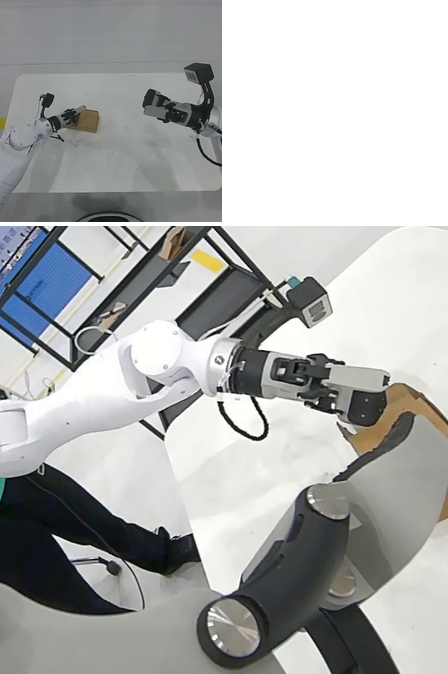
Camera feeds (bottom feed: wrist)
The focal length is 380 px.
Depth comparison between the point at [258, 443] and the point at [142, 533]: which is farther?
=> The point at [142, 533]
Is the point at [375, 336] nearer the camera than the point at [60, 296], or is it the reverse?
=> The point at [375, 336]
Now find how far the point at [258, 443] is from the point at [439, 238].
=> Approx. 43.0 centimetres
